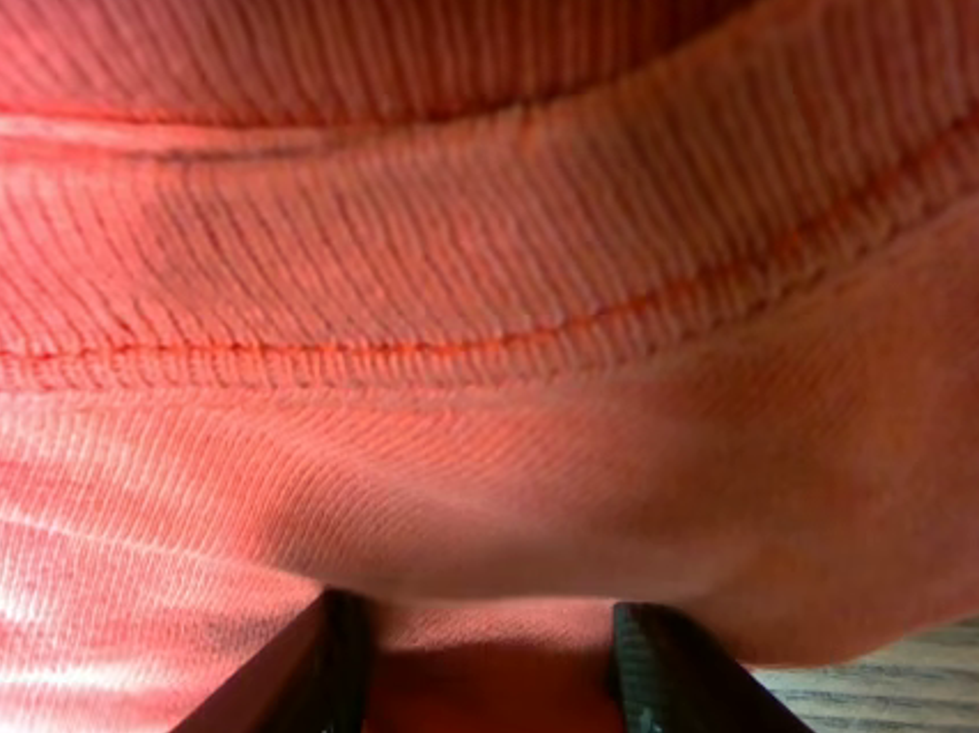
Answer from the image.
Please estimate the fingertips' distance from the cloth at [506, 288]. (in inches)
2.0 inches in a straight line.

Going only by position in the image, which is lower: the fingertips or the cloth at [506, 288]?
In the image, the fingertips appear lower than the cloth at [506, 288].

